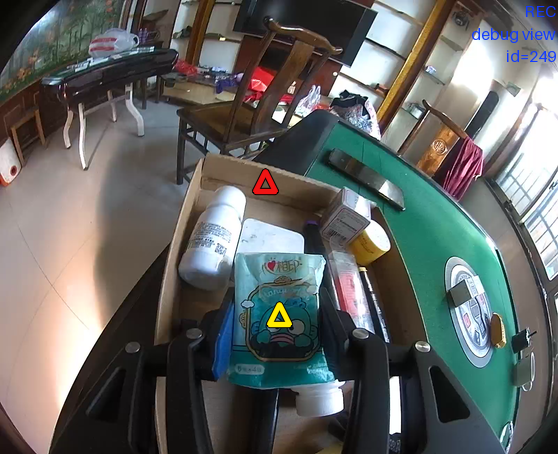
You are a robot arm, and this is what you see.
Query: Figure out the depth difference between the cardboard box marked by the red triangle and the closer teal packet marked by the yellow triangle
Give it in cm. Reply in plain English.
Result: 9.6 cm more distance.
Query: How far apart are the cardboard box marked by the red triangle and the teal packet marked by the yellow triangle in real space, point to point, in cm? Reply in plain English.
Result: I'd say 13.2 cm.
